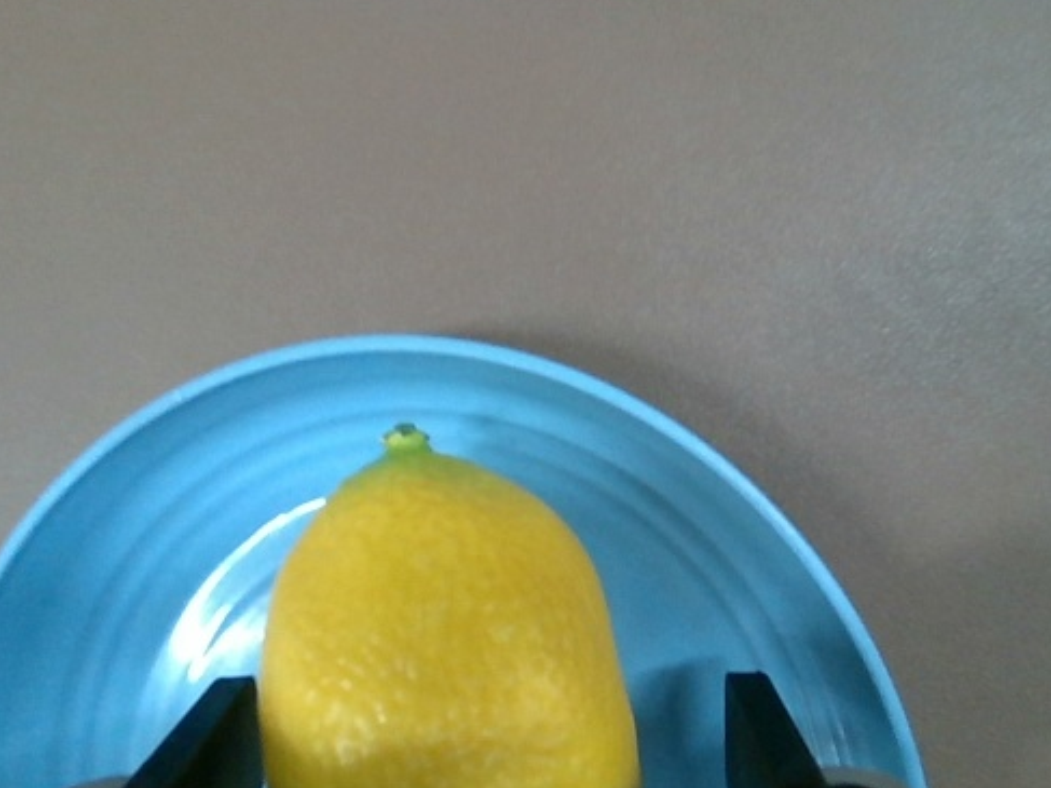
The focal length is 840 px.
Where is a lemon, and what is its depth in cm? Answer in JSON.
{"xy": [449, 750], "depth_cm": 11.3}
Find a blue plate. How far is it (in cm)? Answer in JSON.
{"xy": [124, 596], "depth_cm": 16.9}
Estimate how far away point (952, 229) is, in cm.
16.0
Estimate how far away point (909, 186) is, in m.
0.16
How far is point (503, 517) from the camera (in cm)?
13.4
